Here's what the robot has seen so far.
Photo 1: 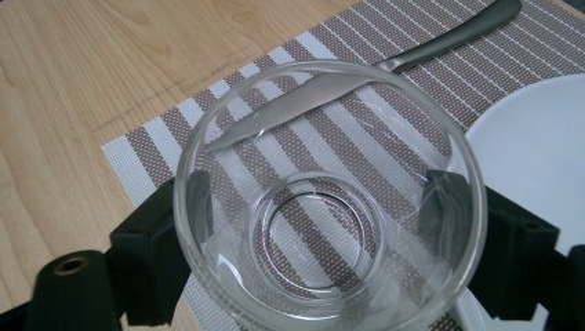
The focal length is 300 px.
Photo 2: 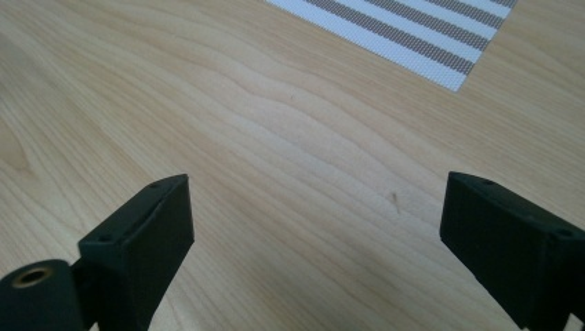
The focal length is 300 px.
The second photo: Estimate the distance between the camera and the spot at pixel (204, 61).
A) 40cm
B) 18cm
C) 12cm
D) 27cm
B
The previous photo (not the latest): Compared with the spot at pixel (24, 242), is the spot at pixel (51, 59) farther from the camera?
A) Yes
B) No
A
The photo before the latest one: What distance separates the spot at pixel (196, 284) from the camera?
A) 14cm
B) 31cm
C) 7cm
A
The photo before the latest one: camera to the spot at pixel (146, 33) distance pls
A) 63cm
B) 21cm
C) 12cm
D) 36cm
B
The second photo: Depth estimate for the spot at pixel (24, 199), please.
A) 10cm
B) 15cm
B
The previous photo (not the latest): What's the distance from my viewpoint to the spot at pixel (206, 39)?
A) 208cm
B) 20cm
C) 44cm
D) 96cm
B
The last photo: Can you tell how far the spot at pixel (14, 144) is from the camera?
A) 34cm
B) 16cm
B
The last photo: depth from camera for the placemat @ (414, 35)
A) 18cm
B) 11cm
A
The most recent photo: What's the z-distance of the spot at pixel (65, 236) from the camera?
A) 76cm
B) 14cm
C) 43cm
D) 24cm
B
